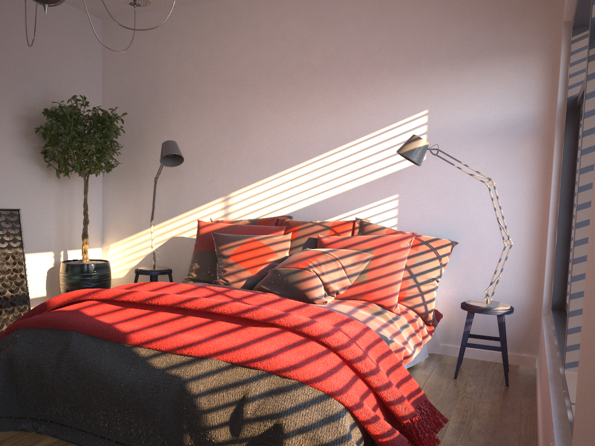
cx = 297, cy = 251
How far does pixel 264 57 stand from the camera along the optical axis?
4.44 meters

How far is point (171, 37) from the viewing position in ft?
15.8

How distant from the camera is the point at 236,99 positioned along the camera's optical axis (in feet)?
15.0

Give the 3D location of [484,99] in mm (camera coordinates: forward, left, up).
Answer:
(3735, -1360, 1102)

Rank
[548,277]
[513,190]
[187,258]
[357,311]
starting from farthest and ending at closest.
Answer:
[187,258], [513,190], [548,277], [357,311]

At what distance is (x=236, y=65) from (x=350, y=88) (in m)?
1.10

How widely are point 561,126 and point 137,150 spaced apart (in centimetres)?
373

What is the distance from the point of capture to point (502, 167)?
12.2 ft

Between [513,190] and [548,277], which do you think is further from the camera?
[513,190]

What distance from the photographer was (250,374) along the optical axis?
209 cm

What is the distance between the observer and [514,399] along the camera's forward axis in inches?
120

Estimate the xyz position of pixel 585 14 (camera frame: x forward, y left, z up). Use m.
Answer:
(3.05, -1.71, 1.41)

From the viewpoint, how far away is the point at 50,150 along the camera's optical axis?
4401mm

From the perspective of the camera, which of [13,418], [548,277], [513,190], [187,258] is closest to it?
[13,418]

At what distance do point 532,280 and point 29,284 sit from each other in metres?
4.18

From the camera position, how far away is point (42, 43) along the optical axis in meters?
4.56

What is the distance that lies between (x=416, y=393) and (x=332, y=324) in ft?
1.63

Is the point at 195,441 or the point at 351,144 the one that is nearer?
the point at 195,441

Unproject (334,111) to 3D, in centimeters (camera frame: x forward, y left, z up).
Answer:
(421, -31, 114)

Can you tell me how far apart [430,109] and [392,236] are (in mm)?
1092

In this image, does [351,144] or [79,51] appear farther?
[79,51]

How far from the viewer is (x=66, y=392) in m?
2.38

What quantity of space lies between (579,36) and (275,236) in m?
2.42
